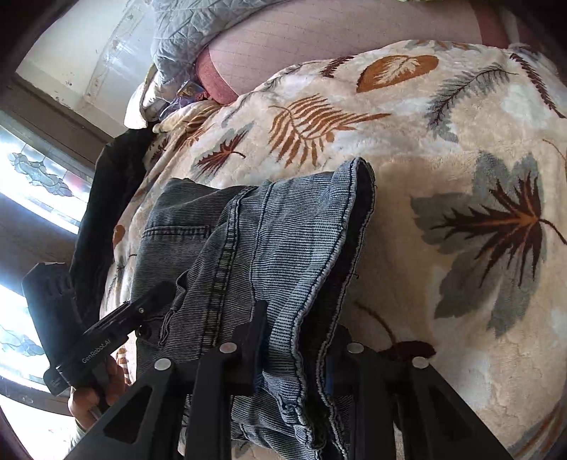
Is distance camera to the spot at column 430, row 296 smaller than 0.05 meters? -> no
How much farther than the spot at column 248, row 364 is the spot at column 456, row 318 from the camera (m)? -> 0.030
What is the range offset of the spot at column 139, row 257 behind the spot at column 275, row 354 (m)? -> 0.098
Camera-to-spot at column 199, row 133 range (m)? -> 0.439
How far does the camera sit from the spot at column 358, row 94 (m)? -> 0.211
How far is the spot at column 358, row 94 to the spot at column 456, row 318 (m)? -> 0.262
